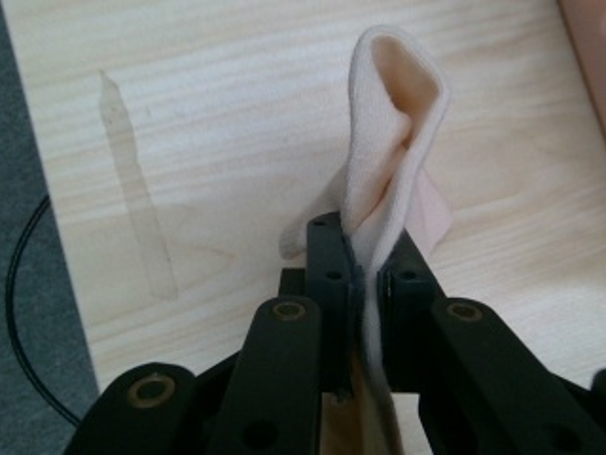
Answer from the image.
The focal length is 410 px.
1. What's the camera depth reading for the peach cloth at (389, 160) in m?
approx. 0.094 metres
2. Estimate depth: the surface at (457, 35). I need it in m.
approx. 0.162 metres
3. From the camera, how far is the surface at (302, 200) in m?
approx. 0.157 metres
